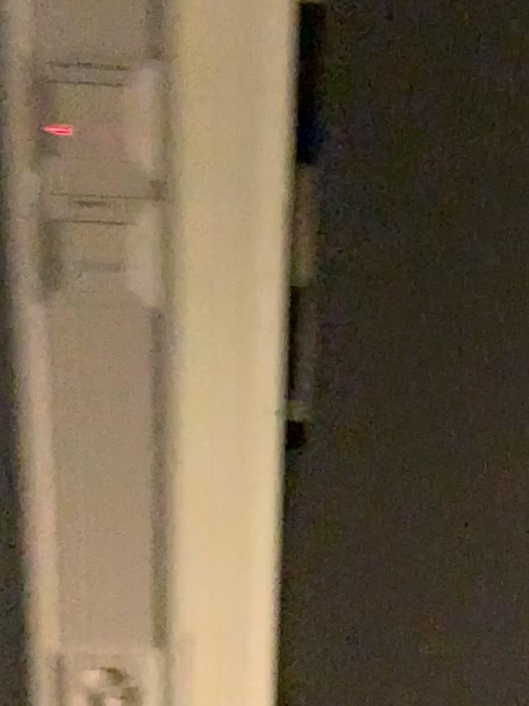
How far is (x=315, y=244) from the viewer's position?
1171 mm

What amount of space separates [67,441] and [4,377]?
0.08 metres

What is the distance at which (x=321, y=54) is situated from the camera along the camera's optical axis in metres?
1.07

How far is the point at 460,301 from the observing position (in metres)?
1.20

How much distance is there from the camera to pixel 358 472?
1275 millimetres

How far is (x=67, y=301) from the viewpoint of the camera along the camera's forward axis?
1.04 meters

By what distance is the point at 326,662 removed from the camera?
53.9 inches

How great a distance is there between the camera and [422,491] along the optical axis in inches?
50.5

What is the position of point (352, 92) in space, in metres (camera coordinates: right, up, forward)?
(0.07, 0.22, 1.11)

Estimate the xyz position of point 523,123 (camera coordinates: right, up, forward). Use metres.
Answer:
(0.22, 0.19, 1.12)

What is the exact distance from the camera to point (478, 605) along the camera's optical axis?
4.40 feet

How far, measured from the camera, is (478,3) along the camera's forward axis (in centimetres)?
108

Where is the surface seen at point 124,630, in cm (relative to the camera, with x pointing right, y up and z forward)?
(-12, -23, 117)
